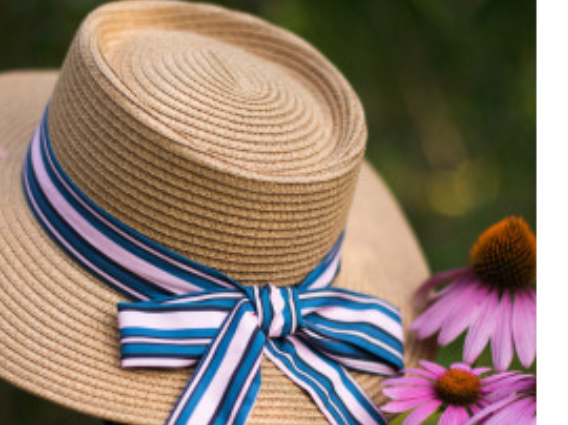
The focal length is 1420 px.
Operator: Could you work out the distance between the hat brim at [78, 308] and the straw hat at [175, 181]? Give it in m.
Robot: 0.088
Operator: Could you work out the distance between the surface at [297, 371] and the hat crown at [209, 135]? Give it in m.
Robot: 0.140
Operator: Could you work out the distance between the blue and white striped ribbon at [217, 360] and the surface at [133, 373]? Give it in m.
Robot: 0.046
Operator: Could you work out the distance between the surface at [167, 413] and the surface at [112, 405]? Give it in m.
Robot: 0.030
Operator: how far away is the straw hat at [175, 181] from the camera in this shot
Give it in m.
Robot: 0.767
Operator: For this image, determine the depth of the blue and white striped ribbon. Give it in m.
Robot: 0.767
Operator: What's the z-distance of the hat crown from the camera? Give it in m.
Robot: 0.782
Operator: Tell me how far into the scene the hat brim sits, measured from the camera. Give it in m.
Robot: 0.779
